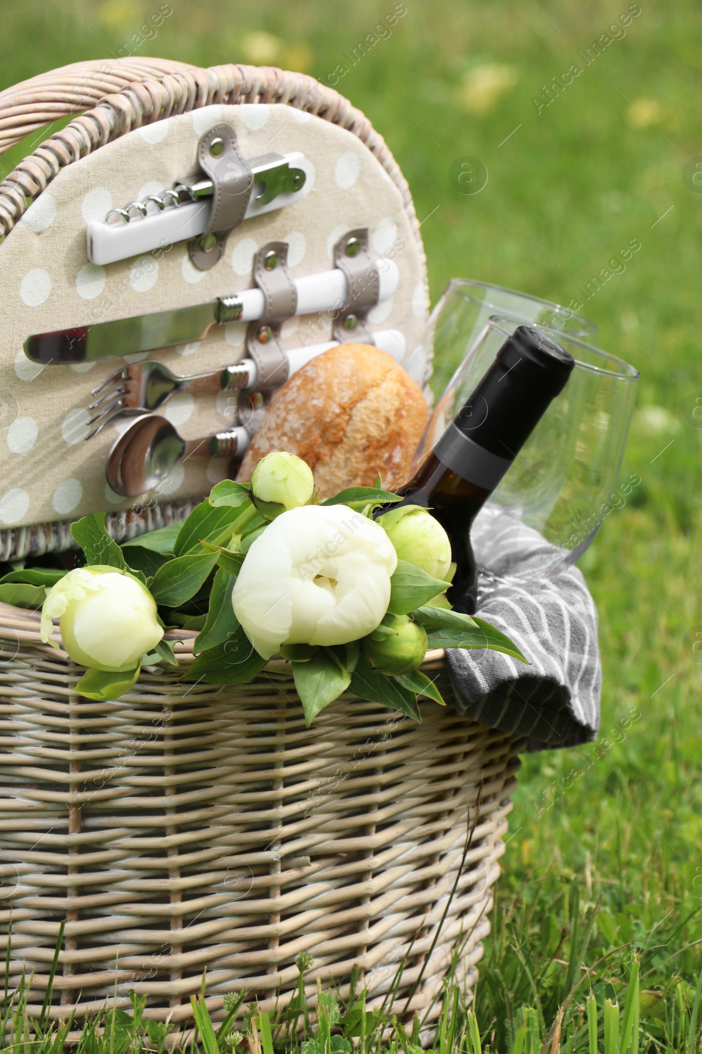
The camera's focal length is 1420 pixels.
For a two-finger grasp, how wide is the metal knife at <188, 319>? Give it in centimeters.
1.9cm
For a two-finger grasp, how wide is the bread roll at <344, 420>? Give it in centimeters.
8.1cm
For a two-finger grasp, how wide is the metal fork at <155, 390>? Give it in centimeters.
2.6cm
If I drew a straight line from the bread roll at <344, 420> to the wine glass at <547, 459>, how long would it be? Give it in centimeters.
12.2cm
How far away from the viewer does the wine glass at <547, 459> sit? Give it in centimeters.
83.9cm
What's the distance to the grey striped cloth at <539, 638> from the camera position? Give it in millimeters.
761mm
